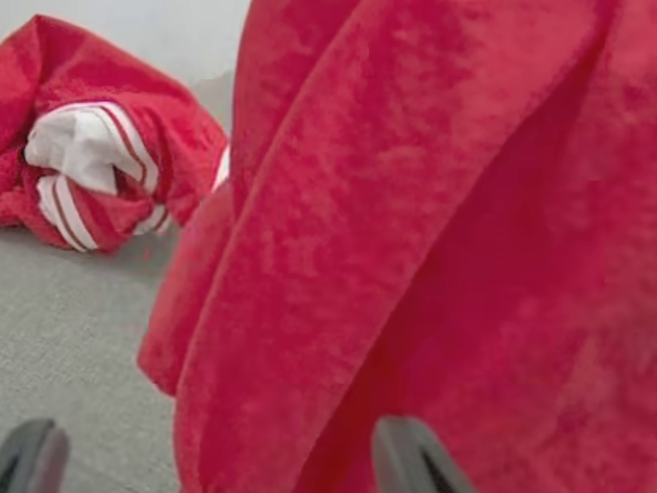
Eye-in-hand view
**distance camera the point at (x=331, y=290)
(in mm) Number only.**
170

**Looking at this photo, what's the depth of the point at (x=243, y=373)? (in mm) Number only.**
179

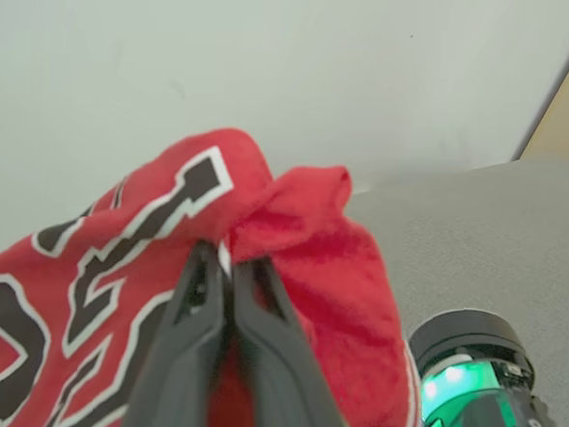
**distance camera the point at (x=532, y=14)
(in mm) Number only.**
1283

**Looking at this photo, what's the depth of the clothing near (x=138, y=231)? (in mm) Number only.**
107

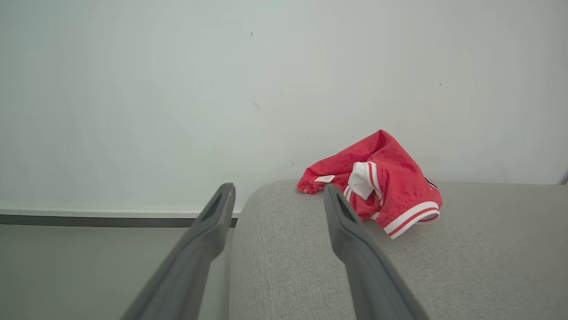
**distance camera the seat near (x=473, y=260)
(in mm) Number only.**
265

**Looking at this photo, what's the depth of the point at (x=234, y=99)? (in mm) Number only.**
596

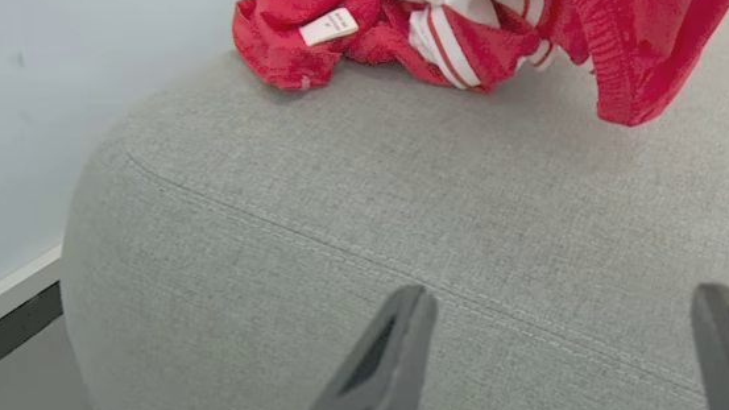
**distance camera the grey seat near (x=545, y=199)
(in mm) Number only.**
330

**Looking at this photo, what's the depth of the point at (x=563, y=277)? (in mm) Number only.**
299

